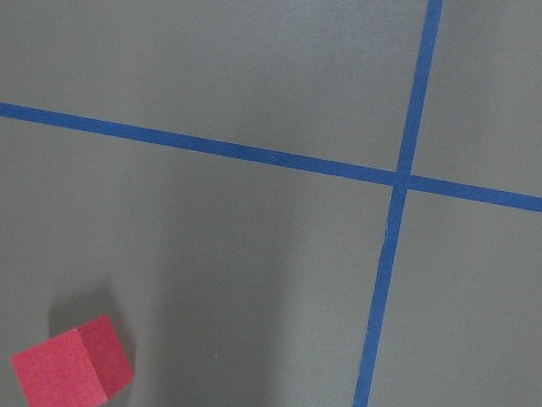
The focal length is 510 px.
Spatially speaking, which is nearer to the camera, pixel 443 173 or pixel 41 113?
pixel 443 173

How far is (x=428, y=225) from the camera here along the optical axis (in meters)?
0.357

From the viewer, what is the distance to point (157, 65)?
0.377m

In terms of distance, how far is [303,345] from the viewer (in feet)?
1.193

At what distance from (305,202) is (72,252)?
175 millimetres

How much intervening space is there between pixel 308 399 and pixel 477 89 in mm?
250

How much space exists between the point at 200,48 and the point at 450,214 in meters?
0.216

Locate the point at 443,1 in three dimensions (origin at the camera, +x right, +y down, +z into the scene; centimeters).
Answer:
(12.3, -14.3, 35.9)

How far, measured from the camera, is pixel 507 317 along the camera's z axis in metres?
0.352

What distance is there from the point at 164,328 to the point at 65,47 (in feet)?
0.723

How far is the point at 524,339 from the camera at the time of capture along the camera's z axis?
1.149ft

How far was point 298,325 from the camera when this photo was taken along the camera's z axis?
1.195 feet

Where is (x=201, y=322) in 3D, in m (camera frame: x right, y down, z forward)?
(-0.050, 0.086, 0.371)

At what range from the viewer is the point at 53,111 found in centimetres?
38.4

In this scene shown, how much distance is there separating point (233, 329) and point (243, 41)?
208 millimetres

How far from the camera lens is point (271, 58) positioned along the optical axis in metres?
0.370

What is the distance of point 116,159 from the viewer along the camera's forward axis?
0.378m

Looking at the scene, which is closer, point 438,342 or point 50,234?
point 438,342

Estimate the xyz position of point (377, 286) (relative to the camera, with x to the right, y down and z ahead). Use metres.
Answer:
(0.075, 0.059, 0.360)

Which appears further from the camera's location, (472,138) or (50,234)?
(50,234)

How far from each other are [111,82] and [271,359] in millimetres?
233
